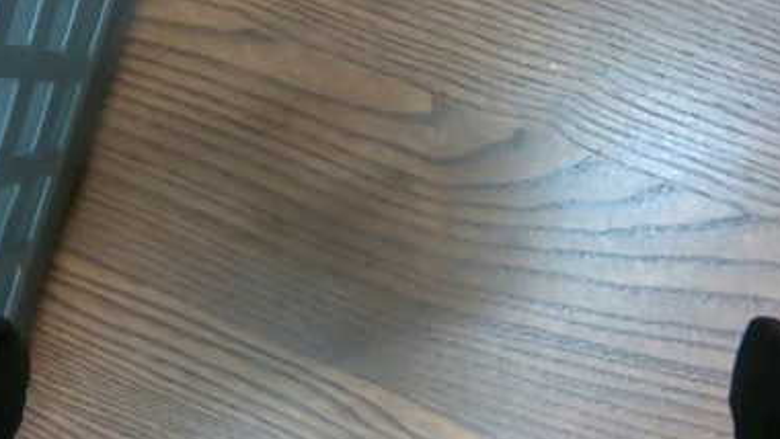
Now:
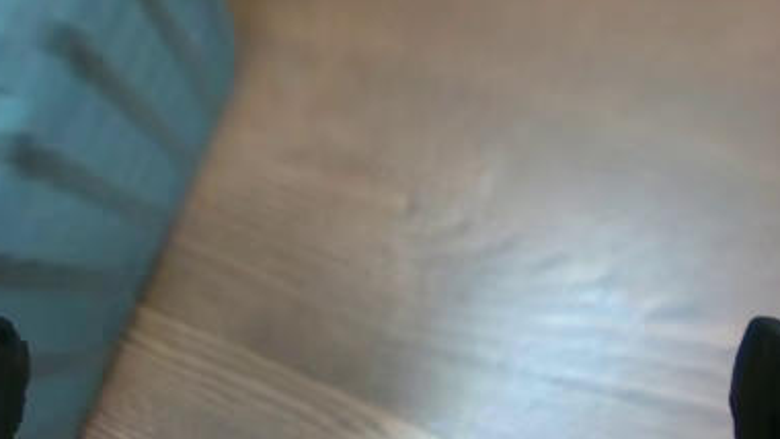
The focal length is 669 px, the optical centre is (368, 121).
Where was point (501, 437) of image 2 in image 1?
[560, 432]
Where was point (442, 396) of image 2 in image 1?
[478, 378]
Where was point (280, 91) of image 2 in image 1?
out of view
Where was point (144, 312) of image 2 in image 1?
[66, 262]
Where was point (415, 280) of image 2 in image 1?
[441, 218]
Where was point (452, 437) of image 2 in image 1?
[494, 435]
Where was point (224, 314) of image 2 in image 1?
[174, 267]
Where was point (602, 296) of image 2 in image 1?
[722, 241]
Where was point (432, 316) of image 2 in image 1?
[465, 270]
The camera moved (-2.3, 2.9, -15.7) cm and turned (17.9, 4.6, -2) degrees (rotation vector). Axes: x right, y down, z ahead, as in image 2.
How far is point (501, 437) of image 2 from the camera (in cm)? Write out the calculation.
Same point in image 1: (560, 432)
Lens distortion: small
Without the rotation = (560, 432) rotated by (-17.9, -4.6, 2) degrees = (523, 737)
Parallax in y = 737 - 437 = 300 px
Pixels from centre = 737 - 121 = 616 px
Depth = (focal length · move down - pixels from centre · move ahead) / parallax = (669 · 2.9 - 616 · (-15.7)) / 300 = (1940.1 - (-9671.2)) / 300 = 11611.3 / 300 = 38.7 cm
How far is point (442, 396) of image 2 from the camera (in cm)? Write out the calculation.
Same point in image 1: (478, 378)
Lens distortion: small
Without the rotation = (478, 378) rotated by (-17.9, -4.6, 2) degrees = (424, 660)
Parallax in y = 660 - 396 = 264 px
Pixels from centre = 660 - 121 = 539 px
Depth = (focal length · move down - pixels from centre · move ahead) / parallax = (669 · 2.9 - 539 · (-15.7)) / 264 = (1940.1 - (-8462.3)) / 264 = 10402.4 / 264 = 39.4 cm
